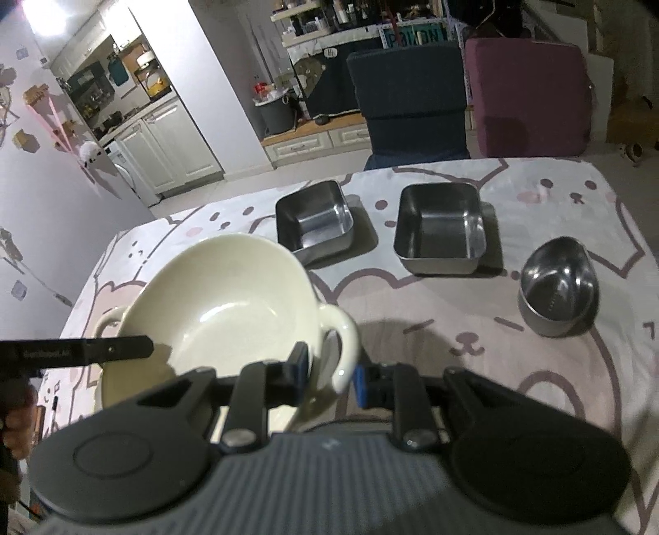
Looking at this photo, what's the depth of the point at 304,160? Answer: 7.2 feet
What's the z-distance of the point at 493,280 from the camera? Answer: 1.1 feet
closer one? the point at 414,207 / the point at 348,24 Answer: The point at 414,207
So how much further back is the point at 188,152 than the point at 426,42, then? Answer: 3.0 feet
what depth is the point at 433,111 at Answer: 3.0 feet
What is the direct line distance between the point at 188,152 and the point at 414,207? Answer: 8.1 feet
